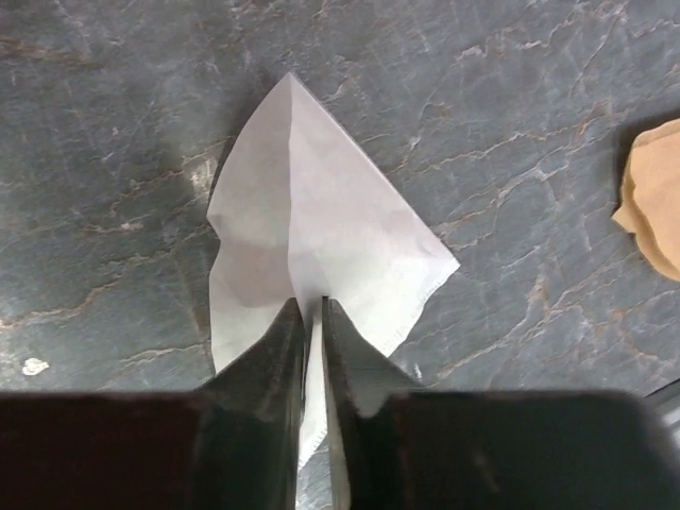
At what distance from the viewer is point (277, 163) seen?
154 mm

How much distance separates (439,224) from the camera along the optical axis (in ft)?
0.656

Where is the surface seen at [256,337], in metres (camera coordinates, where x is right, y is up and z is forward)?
(-0.030, -0.029, 0.162)

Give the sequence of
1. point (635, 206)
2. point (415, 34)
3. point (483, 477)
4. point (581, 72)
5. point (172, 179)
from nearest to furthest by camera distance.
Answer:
point (483, 477), point (172, 179), point (415, 34), point (581, 72), point (635, 206)

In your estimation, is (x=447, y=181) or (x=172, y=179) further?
(x=447, y=181)

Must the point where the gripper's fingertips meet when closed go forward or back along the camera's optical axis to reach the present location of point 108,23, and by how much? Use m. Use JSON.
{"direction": "back", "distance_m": 0.021}

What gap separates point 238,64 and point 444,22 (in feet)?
0.272

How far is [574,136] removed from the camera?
0.222 meters

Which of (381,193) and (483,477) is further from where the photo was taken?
(381,193)

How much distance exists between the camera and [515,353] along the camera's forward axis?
0.804ft

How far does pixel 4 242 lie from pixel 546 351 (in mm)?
253

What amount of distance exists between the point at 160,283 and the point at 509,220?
0.514 feet

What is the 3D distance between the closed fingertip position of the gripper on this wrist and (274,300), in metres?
0.015

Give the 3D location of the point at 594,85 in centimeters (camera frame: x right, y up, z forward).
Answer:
(11.9, 8.0, 21.9)

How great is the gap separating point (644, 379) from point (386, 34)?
0.283 m

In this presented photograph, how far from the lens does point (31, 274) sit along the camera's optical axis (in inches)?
5.34

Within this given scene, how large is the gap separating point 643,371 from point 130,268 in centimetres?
31.8

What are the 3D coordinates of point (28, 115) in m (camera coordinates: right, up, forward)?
(-0.089, 0.040, 0.125)

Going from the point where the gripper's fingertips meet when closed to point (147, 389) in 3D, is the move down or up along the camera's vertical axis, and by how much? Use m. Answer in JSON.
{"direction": "down", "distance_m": 0.031}

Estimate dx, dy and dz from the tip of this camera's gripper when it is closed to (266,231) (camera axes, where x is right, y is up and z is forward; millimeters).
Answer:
(-16, 26, 6)

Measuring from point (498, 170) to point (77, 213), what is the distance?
16.9 cm

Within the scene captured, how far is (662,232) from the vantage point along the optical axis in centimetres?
25.4

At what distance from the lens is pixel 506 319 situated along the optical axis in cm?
23.5

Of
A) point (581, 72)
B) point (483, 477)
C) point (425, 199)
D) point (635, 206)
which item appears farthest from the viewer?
point (635, 206)

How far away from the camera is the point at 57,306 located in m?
0.141

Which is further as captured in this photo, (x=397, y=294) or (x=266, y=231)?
(x=397, y=294)

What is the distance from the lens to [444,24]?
17.6 cm
